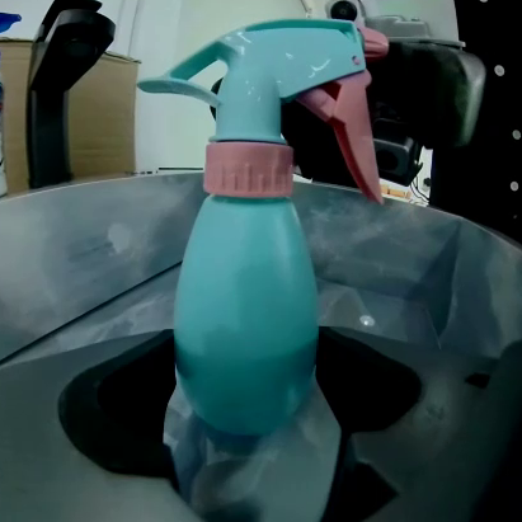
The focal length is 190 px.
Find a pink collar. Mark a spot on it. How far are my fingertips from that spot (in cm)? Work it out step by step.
Where the fingertips would meet: pixel (257, 323), depth ≈ 11.0 cm
Pink collar: pixel (248, 168), depth ≈ 5.8 cm
Forward = object depth - fingertip depth = 5.8 - 11.0 = -5.2 cm
Right of the fingertips ≈ -0.7 cm
Down from the fingertips ≈ -7.4 cm
Total distance = √(forward² + right² + down²) = √((-5.2)² + (-0.7)² + (-7.4)²) = 9.1 cm
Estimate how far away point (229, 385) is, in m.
0.061
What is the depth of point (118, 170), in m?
0.286
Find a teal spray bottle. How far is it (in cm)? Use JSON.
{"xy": [245, 318], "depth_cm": 5.8}
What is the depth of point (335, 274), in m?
0.242
